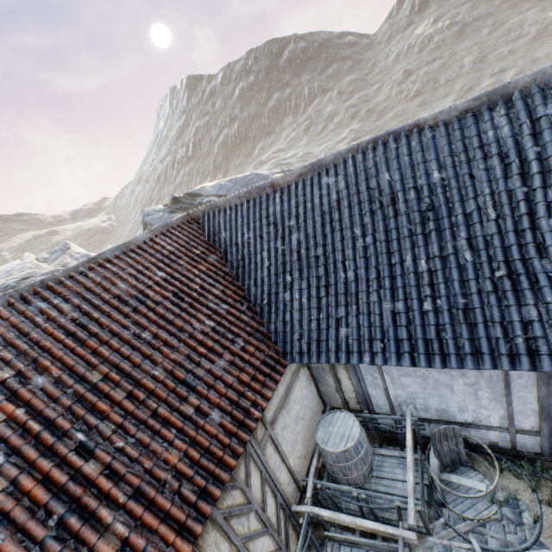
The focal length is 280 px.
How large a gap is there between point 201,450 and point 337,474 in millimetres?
3183

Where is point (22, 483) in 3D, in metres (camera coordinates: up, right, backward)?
(-2.19, -2.68, -2.92)

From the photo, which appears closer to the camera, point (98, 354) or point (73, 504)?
point (73, 504)

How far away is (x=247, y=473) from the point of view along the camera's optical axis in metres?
4.09

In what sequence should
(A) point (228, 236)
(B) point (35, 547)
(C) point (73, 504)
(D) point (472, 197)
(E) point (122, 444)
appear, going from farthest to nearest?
(A) point (228, 236) → (D) point (472, 197) → (E) point (122, 444) → (C) point (73, 504) → (B) point (35, 547)

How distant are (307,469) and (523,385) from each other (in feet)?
13.5

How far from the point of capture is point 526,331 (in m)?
3.47

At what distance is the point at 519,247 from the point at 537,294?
0.64 meters

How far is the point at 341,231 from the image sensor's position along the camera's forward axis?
16.8 ft

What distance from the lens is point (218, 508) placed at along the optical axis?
360 cm

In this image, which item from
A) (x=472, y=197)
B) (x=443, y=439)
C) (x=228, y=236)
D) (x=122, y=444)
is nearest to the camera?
(x=122, y=444)

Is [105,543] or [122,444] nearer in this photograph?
[105,543]

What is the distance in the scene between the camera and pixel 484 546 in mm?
4234

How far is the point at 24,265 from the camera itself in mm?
18844

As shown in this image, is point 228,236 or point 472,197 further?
point 228,236

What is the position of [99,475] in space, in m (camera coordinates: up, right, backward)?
(-2.30, -2.03, -3.17)

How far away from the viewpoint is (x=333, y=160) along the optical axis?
5.45m

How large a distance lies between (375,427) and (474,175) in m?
5.52

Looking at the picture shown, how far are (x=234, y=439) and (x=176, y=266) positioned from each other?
3.70 meters

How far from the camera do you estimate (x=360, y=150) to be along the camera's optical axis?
5.14m

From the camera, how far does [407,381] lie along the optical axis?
213 inches

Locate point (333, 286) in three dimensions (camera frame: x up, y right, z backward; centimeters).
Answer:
(-20, 104, -500)

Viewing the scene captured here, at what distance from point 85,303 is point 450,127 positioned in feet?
22.0
